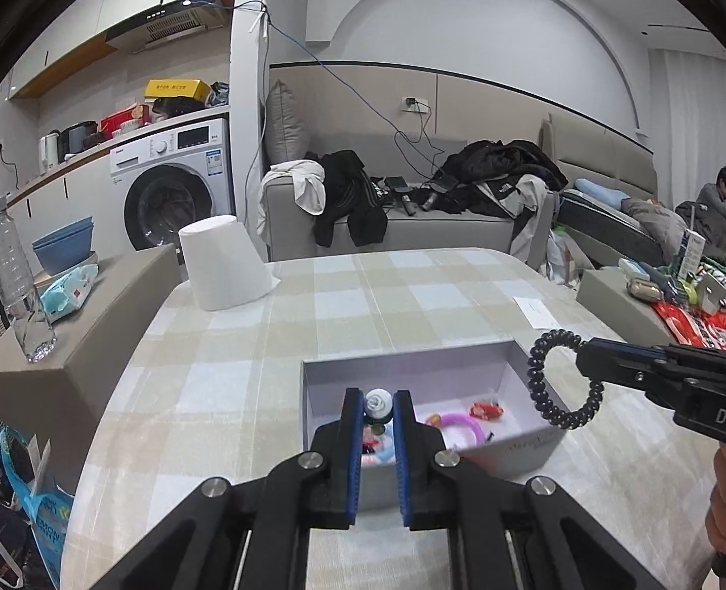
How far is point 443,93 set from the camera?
5.326ft

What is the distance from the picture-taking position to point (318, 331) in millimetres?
372

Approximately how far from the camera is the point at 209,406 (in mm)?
257

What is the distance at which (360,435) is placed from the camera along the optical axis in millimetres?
88

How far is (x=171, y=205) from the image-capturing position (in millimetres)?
1205

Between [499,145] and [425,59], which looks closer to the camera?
[499,145]

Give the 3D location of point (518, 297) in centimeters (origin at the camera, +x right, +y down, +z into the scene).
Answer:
(24.4, 0.0, 44.7)

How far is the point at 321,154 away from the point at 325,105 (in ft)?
1.062

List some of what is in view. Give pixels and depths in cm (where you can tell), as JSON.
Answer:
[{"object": "person", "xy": [719, 192]}, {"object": "water bottle", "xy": [18, 293]}, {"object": "hair tie", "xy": [560, 382]}, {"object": "paper slip", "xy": [539, 313], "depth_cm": 40.4}, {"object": "pink ring", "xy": [459, 420]}, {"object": "small white bead charm", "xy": [377, 402], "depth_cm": 11.3}]

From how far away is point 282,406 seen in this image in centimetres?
26.4

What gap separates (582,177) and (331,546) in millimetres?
2603

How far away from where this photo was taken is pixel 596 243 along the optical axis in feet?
5.079

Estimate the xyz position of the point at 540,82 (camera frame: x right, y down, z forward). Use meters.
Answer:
(1.258, -1.602, 1.605)

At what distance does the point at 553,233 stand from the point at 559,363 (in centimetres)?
146.1

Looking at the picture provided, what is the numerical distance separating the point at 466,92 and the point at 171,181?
5.770 ft

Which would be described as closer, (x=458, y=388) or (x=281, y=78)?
(x=458, y=388)

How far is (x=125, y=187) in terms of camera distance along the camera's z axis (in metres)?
1.046

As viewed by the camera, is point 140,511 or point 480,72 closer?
point 140,511
